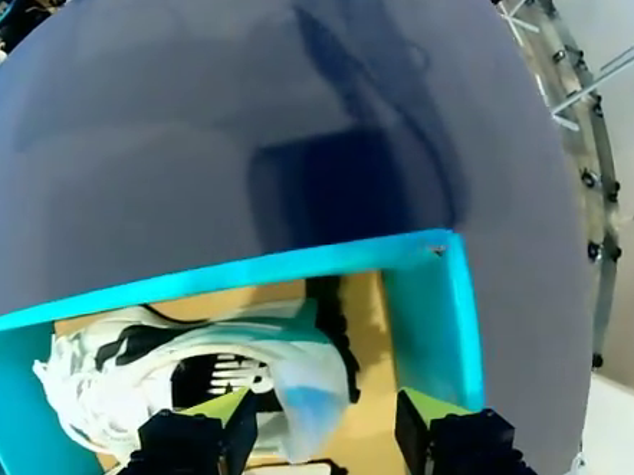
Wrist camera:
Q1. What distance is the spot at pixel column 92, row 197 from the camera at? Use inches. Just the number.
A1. 10.1

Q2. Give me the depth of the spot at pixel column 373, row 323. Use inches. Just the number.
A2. 9.0

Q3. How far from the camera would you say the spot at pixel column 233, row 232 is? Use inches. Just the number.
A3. 9.7

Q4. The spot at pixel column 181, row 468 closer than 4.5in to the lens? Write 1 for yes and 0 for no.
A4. 1

